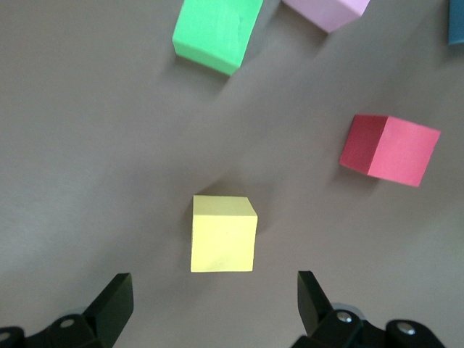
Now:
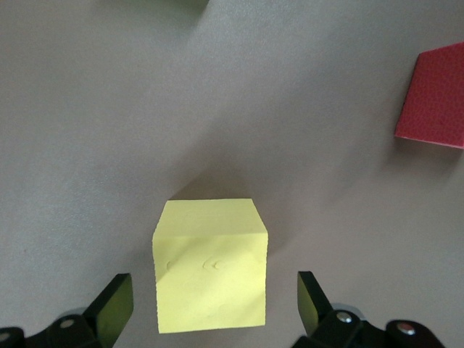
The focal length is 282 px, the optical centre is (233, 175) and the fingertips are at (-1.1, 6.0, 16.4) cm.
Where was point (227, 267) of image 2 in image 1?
[233, 234]
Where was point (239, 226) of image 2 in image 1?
[241, 211]
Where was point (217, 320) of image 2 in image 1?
[225, 266]
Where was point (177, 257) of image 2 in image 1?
[205, 226]
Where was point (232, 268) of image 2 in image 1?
[236, 236]
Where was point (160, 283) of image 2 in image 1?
[195, 241]
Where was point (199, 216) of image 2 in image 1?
[216, 205]
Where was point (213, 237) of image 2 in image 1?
[226, 216]
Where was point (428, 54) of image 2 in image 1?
[360, 116]
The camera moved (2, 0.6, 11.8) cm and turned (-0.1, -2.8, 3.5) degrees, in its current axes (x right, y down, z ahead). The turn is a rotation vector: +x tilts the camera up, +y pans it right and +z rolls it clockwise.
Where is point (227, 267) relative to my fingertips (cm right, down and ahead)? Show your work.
In image 1: (233, 234)
Lens distortion: small
With the camera's turn undone = (233, 234) rotated by (0.1, 2.8, -3.5) degrees = (250, 233)
Parallax in y = 233 - 267 = -34 px
Pixels from centre = 233 - 175 = 58 px
Depth = (focal length * move down - pixels from centre * move ahead) / parallax = (282 * 0.6 - 58 * 11.8) / (-34) = (169.2 - 684.4) / (-34) = -515.2 / (-34) = 15.2 cm
Right of the camera = (x - centre x) * depth / focal length = (227 - 233) * 15.2 / 282 = -0.3 cm
Down from the camera = (y - centre y) * depth / focal length = (267 - 175) * 15.2 / 282 = 5.0 cm
From the fingertips = (right, down, depth) - fingertips = (-0.3, 5.0, 15.2) - (-1.1, 6.0, 16.4) = (0.8, -1.0, -1.2) cm
Between the fingers? maybe
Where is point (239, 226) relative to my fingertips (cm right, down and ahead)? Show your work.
In image 1: (241, 211)
Lens distortion: small
With the camera's turn undone = (241, 211) rotated by (0.1, 2.8, -3.5) degrees = (257, 210)
Parallax in x = 257 - 239 = 18 px
Pixels from centre = 257 - 233 = 24 px
Depth = (focal length * move right - pixels from centre * move ahead) / parallax = (282 * 2 - 24 * 11.8) / 18 = (564 - 283.2) / 18 = 280.8 / 18 = 15.6 cm
Right of the camera = (x - centre x) * depth / focal length = (239 - 233) * 15.6 / 282 = 0.3 cm
Down from the camera = (y - centre y) * depth / focal length = (226 - 175) * 15.6 / 282 = 2.8 cm
From the fingertips = (right, down, depth) - fingertips = (0.3, 2.8, 15.6) - (-1.1, 6.0, 16.4) = (1.4, -3.2, -0.8) cm
Between the fingers? no
